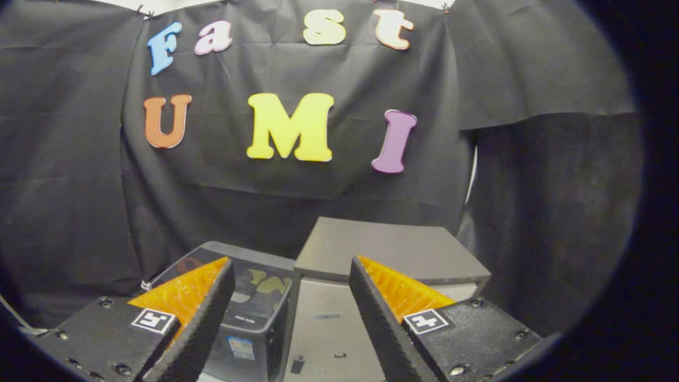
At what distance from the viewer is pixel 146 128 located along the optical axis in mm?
893

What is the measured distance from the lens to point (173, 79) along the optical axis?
33.70 inches

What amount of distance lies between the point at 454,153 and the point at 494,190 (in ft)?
0.845

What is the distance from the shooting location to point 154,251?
1.051 m

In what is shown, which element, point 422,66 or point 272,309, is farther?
point 422,66

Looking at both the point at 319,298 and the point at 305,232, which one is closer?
the point at 319,298

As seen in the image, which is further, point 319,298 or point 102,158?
point 102,158

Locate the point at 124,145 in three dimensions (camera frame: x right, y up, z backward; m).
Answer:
(-1.176, 0.261, -0.876)

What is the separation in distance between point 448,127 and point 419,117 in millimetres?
143

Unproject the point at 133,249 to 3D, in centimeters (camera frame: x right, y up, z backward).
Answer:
(-117.9, -45.5, -95.5)

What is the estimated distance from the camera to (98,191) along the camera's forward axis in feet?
2.414

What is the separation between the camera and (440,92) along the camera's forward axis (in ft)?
2.942

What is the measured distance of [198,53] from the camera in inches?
32.34

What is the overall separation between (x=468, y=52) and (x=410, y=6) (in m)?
0.440

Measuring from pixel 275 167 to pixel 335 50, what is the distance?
2.117 feet

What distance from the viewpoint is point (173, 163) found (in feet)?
3.128

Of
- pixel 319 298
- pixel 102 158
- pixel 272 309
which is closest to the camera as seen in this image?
pixel 319 298

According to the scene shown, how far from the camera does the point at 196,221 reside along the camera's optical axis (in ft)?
3.335

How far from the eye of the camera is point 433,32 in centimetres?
82.8

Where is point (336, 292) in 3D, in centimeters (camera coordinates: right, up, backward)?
(0.3, -20.5, -38.2)

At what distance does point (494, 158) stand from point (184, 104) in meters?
1.417

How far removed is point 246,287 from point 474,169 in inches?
39.97

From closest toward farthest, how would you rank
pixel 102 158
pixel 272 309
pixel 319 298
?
pixel 319 298 < pixel 272 309 < pixel 102 158
